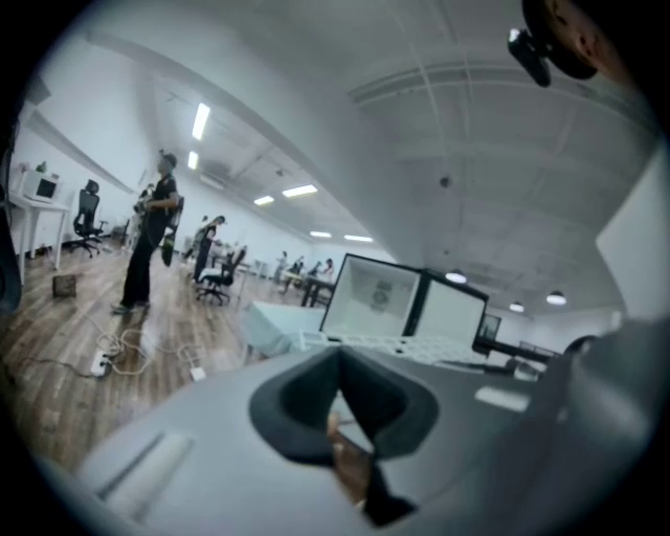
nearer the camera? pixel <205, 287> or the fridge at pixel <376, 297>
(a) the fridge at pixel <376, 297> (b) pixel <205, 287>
(a) the fridge at pixel <376, 297>
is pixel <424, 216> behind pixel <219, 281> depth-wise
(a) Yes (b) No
(a) Yes
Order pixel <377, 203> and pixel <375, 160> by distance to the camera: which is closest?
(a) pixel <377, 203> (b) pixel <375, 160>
(b) pixel <375, 160>
